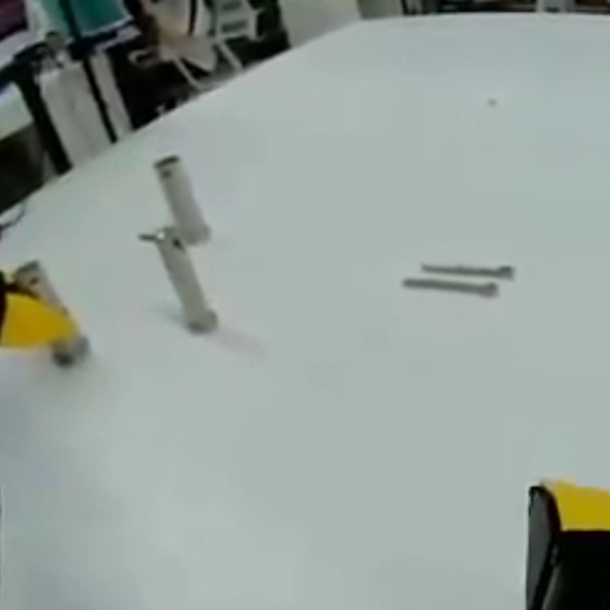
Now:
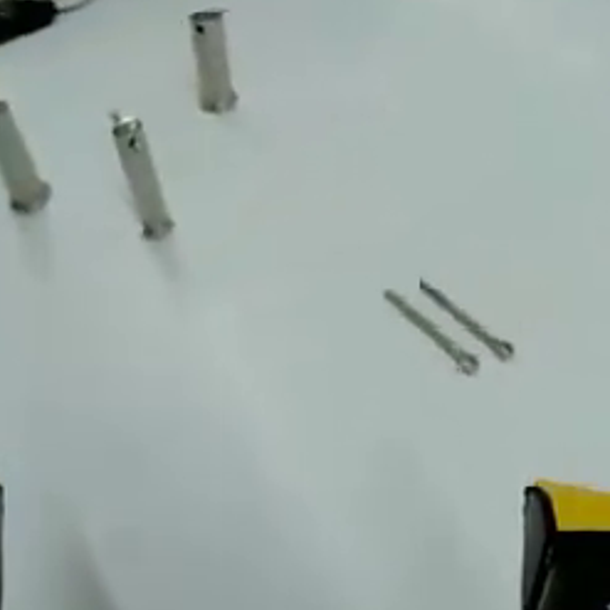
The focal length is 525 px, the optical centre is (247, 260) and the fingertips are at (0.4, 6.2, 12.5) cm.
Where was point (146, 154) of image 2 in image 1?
[186, 253]
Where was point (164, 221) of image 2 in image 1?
[208, 314]
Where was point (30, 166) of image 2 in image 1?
[71, 322]
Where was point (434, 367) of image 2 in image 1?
[463, 305]
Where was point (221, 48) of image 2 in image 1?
[187, 186]
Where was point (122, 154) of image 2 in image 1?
[166, 258]
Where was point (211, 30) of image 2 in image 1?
[176, 172]
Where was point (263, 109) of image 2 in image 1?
[233, 227]
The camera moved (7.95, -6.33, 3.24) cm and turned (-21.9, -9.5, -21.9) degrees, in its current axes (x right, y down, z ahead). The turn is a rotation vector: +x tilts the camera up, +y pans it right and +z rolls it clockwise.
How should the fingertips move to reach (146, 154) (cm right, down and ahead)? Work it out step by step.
Same point in image 1: (186, 253)
Lens distortion: small
With the camera's turn undone = (186, 253) rotated by (21.9, 9.5, 21.9) degrees = (319, 38)
Parallax in x = 319 - 146 = 173 px
Pixels from centre = 319 - 247 = 72 px
Depth = (focal length * move right - pixels from centre * move ahead) / parallax = (525 * 7.95 - 72 * 3.24) / 173 = (4173.75 - 233.28) / 173 = 3940.47 / 173 = 22.8 cm
Right of the camera = (x - centre x) * depth / focal length = (146 - 247) * 22.8 / 525 = -4.4 cm
Down from the camera = (y - centre y) * depth / focal length = (154 - 260) * 22.8 / 525 = -4.6 cm
Offset = (right, down, depth) - fingertips = (-4.4, -4.6, 22.8) - (0.4, 6.2, 12.5) = (-4.8, -10.8, 10.3) cm
If I closed now, would that point be between the fingertips? no
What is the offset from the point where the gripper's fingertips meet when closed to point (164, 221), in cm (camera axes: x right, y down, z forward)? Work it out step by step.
Same point in image 1: (208, 314)
Lens distortion: small
With the camera's turn undone = (208, 314) rotated by (21.9, 9.5, 21.9) degrees = (316, 111)
Parallax in x = 316 - 164 = 152 px
Pixels from centre = 316 - 247 = 69 px
Depth = (focal length * move right - pixels from centre * move ahead) / parallax = (525 * 7.95 - 69 * 3.24) / 152 = (4173.75 - 223.56) / 152 = 3950.19 / 152 = 26.0 cm
Right of the camera = (x - centre x) * depth / focal length = (164 - 247) * 26.0 / 525 = -4.1 cm
Down from the camera = (y - centre y) * depth / focal length = (221 - 260) * 26.0 / 525 = -1.9 cm
Offset = (right, down, depth) - fingertips = (-4.1, -1.9, 26.0) - (0.4, 6.2, 12.5) = (-4.5, -8.1, 13.5) cm
If I closed now, would that point be between the fingertips? no
